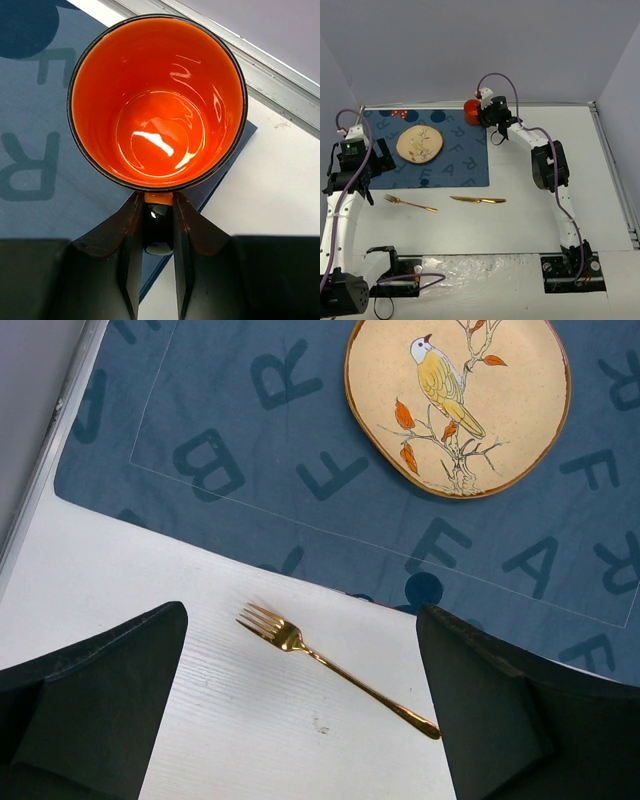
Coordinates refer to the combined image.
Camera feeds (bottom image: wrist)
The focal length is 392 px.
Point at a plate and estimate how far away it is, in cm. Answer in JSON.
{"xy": [457, 405], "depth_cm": 34.6}
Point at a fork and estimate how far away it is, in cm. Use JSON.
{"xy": [335, 668], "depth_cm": 33.9}
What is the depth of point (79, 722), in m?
0.083
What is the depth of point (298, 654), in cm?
33.7
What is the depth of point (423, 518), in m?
0.348
